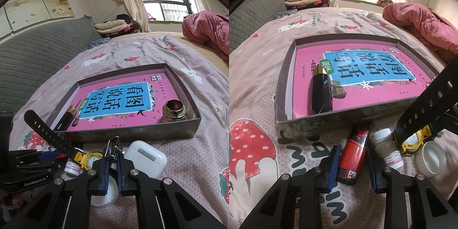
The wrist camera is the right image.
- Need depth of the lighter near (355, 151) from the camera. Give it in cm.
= 10.7
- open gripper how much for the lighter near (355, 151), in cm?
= 2.3
